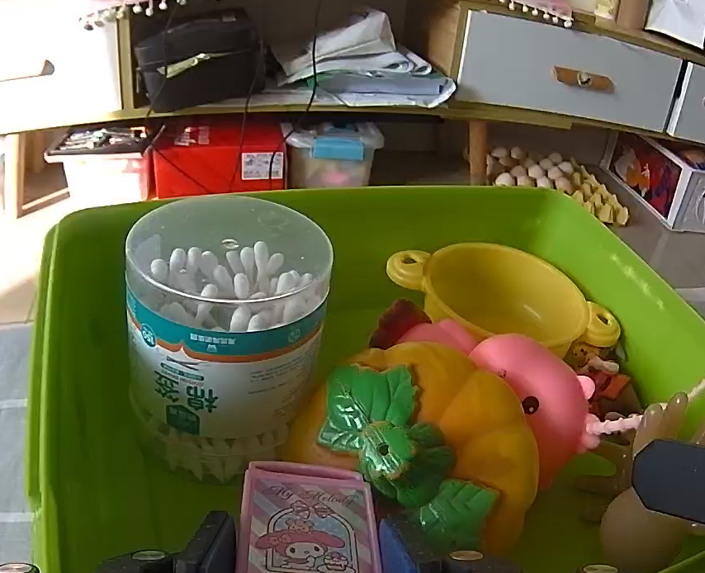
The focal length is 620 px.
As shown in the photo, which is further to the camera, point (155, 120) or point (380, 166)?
point (380, 166)

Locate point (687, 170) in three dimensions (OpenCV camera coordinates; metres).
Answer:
(0.736, -0.280, 1.210)

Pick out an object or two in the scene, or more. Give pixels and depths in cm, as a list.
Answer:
- eraser [310,546]: 13.6 cm
- bin [50,357]: 16.8 cm

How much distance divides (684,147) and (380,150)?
707 millimetres

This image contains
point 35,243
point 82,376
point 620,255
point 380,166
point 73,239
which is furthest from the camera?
point 380,166

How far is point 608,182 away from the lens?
4.689 ft

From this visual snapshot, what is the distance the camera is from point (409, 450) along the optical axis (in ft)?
0.56

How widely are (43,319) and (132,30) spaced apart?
2.809 ft

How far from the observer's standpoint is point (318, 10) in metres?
1.04

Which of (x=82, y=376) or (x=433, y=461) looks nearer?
(x=433, y=461)

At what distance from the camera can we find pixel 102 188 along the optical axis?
104.5cm

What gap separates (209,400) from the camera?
0.623 feet

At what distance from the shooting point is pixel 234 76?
0.93 m

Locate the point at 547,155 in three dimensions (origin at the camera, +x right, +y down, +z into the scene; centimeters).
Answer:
(45.0, -31.3, 136.7)

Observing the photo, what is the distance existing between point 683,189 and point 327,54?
0.82m

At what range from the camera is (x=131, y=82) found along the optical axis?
0.92m

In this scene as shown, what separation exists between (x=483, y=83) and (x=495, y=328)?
0.84 m

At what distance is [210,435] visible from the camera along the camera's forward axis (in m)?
0.20
